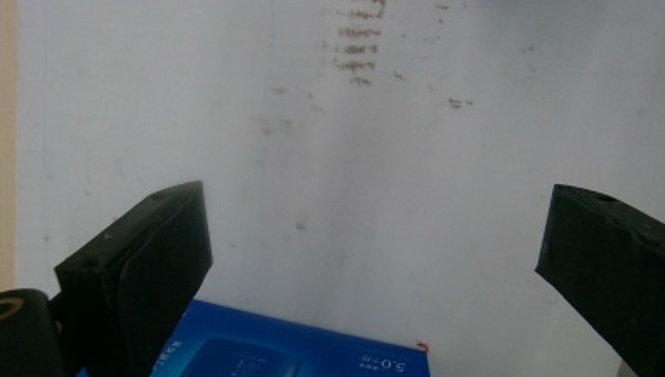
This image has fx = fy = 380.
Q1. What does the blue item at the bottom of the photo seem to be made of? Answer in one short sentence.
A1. It seems to be made of printed cardboard.

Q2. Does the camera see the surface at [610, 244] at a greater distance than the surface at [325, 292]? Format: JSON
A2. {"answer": false}

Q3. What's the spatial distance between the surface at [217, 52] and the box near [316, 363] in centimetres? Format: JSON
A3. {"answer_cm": 23.3}

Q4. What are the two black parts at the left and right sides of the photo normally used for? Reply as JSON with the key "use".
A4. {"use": "gripping and holding objects"}

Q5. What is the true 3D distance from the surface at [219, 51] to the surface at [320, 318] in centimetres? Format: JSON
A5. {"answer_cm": 21.7}

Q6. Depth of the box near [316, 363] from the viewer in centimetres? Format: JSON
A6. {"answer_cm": 26.0}

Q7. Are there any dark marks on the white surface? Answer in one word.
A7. Yes

